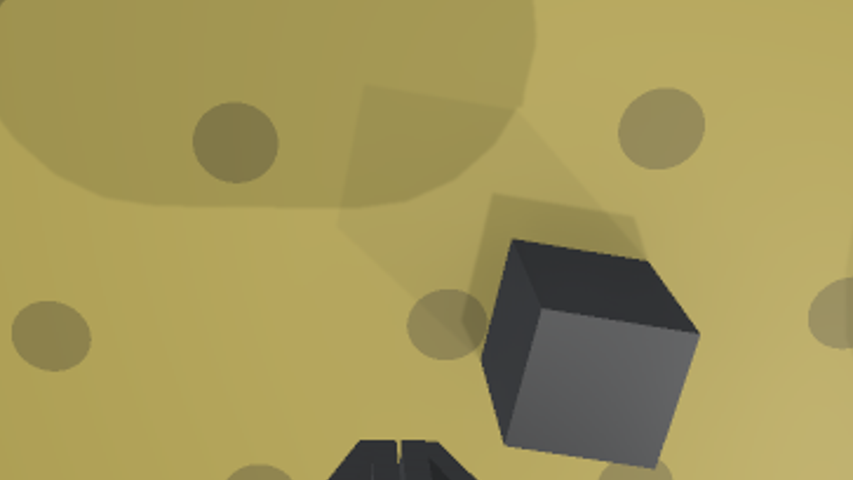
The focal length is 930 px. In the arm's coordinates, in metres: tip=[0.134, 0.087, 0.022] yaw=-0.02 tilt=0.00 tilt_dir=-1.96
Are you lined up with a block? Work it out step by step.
Block: pixel (586, 354)
Where the gripper would land: (378, 270)
Offset right in the image ≈ 0.033 m
Offset up in the image ≈ -0.001 m
Image right, in the arm's axes = (cos(yaw), sin(yaw)) = (cos(-0.02), sin(-0.02)) = (1.000, -0.020)
Image up, in the arm's axes = (-sin(yaw), cos(yaw)) = (0.020, 1.000)
Move = offset right × image right + offset up × image up = 0.033 × (1.000, -0.020) + (-0.001) × (0.020, 1.000) = (0.033, -0.002) m
New position = tip + move = (0.134, 0.087) + (0.033, -0.002) = (0.167, 0.085) m
Length of the move = √(0.033² + (-0.002)²) = 0.033 m
Lined up (within 0.02 m)? 0.033 ≥ 0.02, so no
